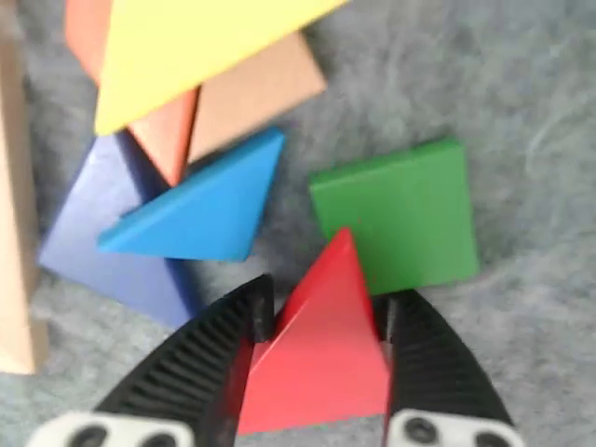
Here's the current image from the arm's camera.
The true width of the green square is 3.4 cm.
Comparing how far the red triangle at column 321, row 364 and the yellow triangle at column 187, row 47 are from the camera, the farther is the red triangle.
